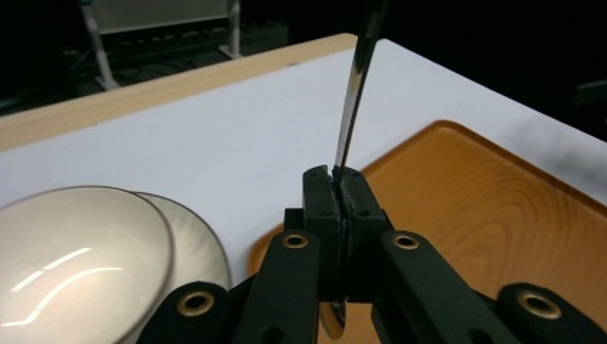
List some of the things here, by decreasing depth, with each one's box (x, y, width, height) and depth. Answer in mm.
1. brown wooden tray: [341, 122, 266, 221]; 340 mm
2. white plate: [136, 192, 94, 99]; 239 mm
3. white plate: [0, 186, 173, 157]; 211 mm

